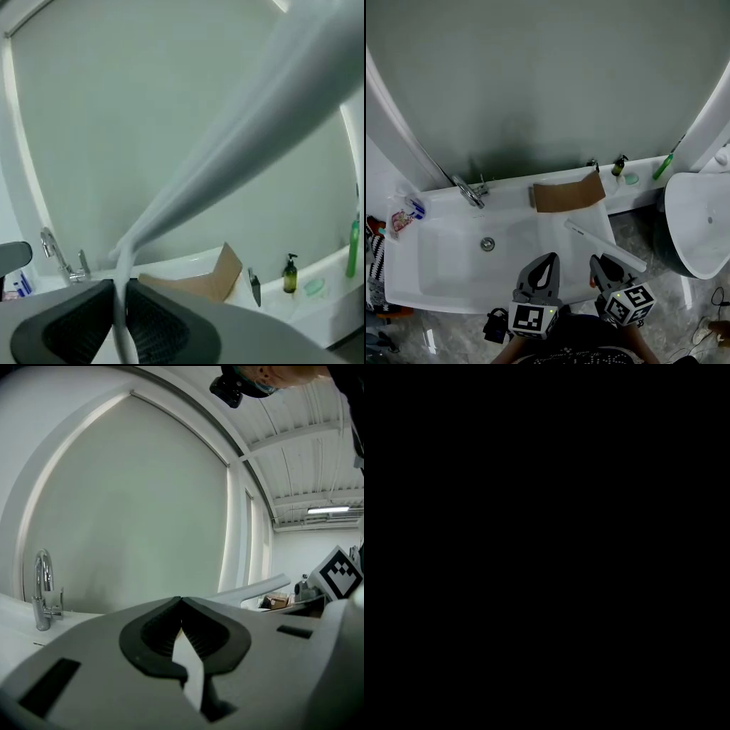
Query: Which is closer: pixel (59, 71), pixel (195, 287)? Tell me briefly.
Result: Pixel (195, 287).
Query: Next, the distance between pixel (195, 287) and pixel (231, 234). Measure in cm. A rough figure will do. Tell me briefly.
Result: Roughly 32 cm.
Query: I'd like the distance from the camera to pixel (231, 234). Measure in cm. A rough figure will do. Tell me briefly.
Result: Depth: 66 cm.
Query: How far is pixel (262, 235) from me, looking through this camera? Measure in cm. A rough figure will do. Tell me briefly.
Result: Around 66 cm.
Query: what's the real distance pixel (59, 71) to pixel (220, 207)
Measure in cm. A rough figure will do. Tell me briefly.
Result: That's roughly 101 cm.
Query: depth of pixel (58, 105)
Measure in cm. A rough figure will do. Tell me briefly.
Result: That's 60 cm.
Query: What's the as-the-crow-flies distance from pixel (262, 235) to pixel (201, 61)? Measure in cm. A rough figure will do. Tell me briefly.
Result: They're about 74 cm apart.
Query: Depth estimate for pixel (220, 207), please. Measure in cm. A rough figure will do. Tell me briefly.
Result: Pixel (220, 207) sits about 65 cm away.
